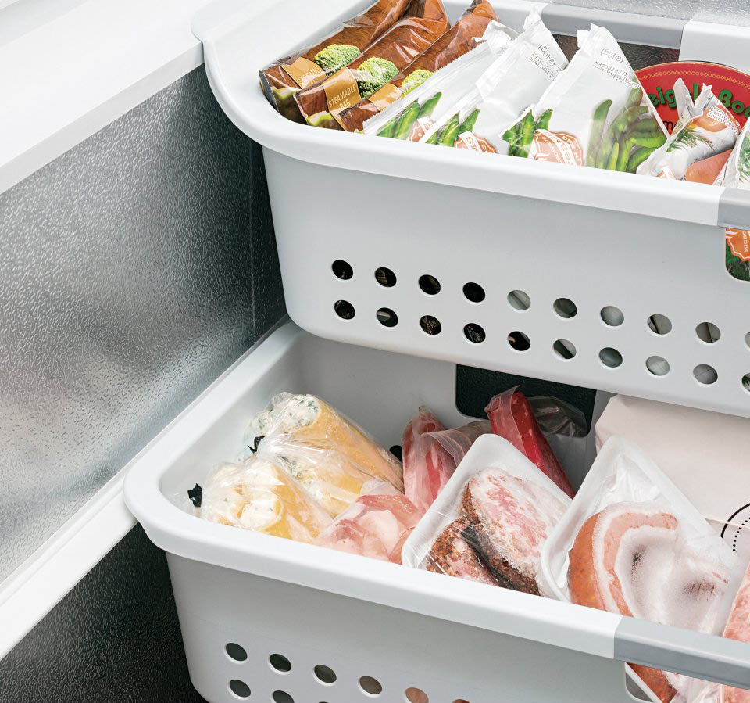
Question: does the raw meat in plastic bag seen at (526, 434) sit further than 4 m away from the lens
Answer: Nope.

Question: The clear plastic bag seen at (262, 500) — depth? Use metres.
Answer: Roughly 1.589 m.

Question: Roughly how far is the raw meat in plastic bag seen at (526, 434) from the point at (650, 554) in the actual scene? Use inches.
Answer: Roughly 10.9 in.

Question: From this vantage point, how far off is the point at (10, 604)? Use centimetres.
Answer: Roughly 147.1 cm.

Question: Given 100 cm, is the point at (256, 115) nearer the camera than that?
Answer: Nope.

